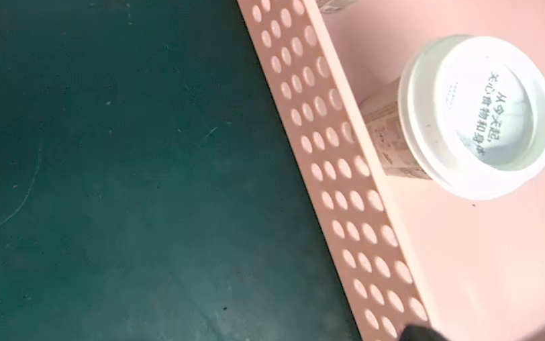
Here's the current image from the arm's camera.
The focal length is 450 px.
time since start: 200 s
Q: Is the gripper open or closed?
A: Can't tell from this photo
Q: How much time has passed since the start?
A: 200 seconds have passed since the start.
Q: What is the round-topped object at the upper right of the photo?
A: It is a cup with a white lid that has Chinese writing on it.
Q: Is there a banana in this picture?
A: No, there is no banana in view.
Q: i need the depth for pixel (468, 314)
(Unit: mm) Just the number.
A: 302
